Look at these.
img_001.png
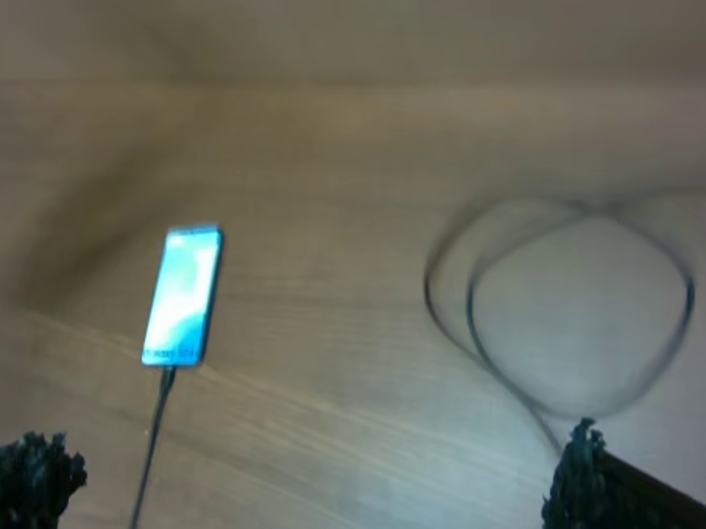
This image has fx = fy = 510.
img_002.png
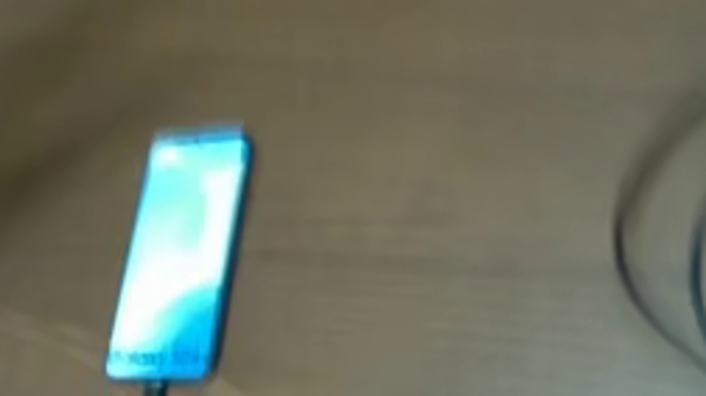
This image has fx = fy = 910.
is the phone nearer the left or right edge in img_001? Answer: left
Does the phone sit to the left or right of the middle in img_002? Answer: left
